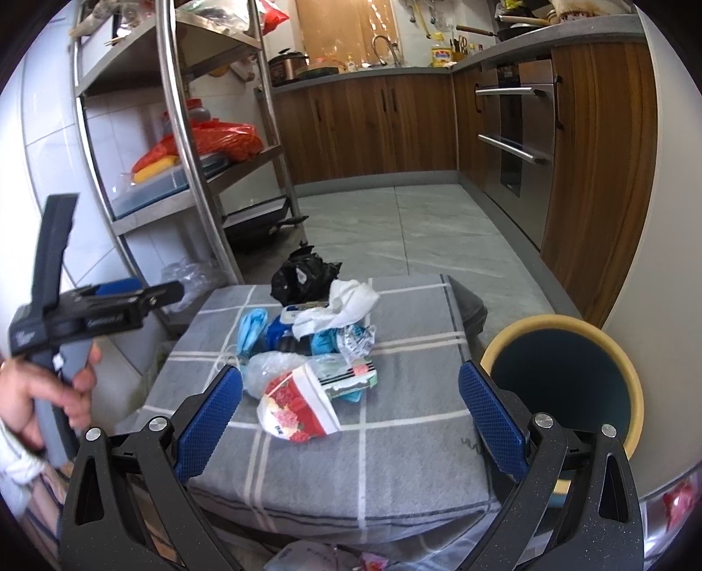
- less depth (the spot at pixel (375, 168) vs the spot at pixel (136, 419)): the spot at pixel (136, 419)
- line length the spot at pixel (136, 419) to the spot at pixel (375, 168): 67.2 inches
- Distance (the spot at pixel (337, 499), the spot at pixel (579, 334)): 15.3 inches
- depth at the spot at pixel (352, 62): 59.9 inches
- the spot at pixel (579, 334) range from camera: 11.5 inches
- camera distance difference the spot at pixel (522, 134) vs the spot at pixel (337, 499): 16.9 inches
